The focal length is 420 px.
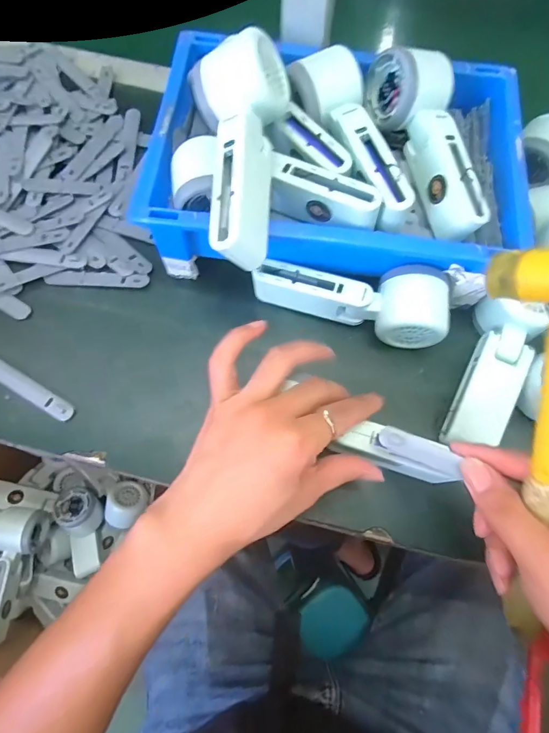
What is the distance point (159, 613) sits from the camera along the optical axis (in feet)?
0.78

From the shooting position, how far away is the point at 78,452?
0.34 metres

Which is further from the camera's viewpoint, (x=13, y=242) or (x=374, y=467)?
(x=13, y=242)

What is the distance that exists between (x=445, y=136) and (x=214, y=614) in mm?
519

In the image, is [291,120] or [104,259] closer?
[291,120]

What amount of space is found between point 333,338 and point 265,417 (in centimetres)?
15.5

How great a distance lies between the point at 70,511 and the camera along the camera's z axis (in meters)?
0.60

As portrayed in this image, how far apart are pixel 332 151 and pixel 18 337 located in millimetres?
312

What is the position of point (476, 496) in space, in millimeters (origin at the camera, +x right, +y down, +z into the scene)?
(126, 81, 262)

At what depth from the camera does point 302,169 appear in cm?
32.1

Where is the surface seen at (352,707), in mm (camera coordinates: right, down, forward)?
(79, 347, 426)

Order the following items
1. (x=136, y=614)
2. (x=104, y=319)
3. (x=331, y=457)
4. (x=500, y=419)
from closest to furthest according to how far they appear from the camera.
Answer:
(x=136, y=614) < (x=331, y=457) < (x=500, y=419) < (x=104, y=319)

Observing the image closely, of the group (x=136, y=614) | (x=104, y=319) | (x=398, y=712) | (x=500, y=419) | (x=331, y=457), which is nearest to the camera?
(x=136, y=614)

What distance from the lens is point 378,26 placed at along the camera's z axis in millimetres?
1093

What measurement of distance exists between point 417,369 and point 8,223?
40.6 cm

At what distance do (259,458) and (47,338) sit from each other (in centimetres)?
24.2

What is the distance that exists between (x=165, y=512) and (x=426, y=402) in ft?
0.77

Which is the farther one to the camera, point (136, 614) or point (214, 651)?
point (214, 651)

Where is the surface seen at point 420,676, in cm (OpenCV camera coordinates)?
(15.1, 32.1, 43.3)

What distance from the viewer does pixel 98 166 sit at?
432 millimetres

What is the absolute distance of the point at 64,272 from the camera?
392 millimetres

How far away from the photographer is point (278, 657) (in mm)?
456

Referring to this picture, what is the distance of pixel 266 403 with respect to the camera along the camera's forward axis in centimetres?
25.8
